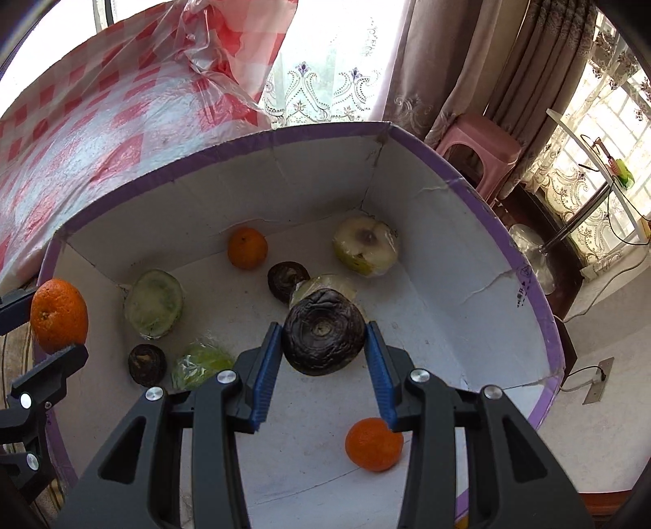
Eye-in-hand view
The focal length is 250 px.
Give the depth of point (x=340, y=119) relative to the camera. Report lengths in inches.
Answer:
I'd estimate 38.1 in.
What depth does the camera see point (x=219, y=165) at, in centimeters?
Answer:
Depth: 16.2 cm.
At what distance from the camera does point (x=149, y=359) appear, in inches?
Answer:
Approximately 6.4 in.
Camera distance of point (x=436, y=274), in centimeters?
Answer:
Estimated at 21.5 cm.
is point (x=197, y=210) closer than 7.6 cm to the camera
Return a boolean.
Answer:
False
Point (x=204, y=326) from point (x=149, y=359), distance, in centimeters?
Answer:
About 6.1 cm apart.
